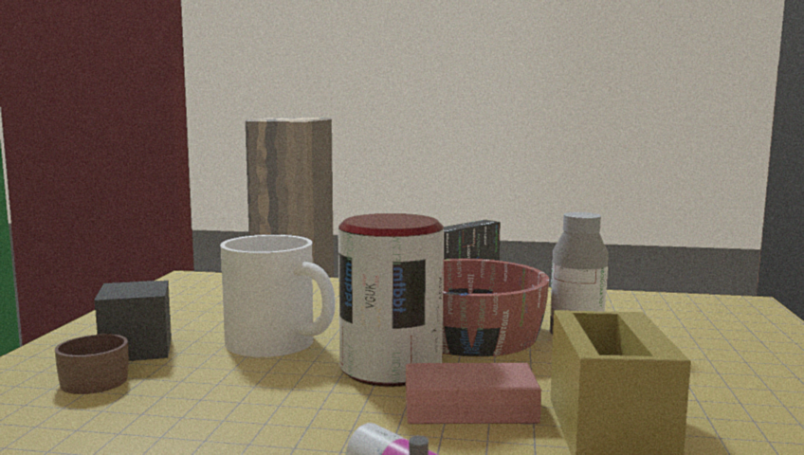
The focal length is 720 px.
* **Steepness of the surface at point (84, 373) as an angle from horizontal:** 88°
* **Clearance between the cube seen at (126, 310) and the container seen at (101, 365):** 1.3 cm
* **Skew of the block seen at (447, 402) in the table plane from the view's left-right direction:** 1°
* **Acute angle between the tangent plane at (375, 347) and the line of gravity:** 0°
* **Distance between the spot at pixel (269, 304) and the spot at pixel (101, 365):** 12.3 cm
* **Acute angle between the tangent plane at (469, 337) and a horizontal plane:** 77°
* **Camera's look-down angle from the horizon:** 10°
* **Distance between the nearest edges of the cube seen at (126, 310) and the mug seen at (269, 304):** 4.2 cm
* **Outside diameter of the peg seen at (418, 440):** 0.8 cm
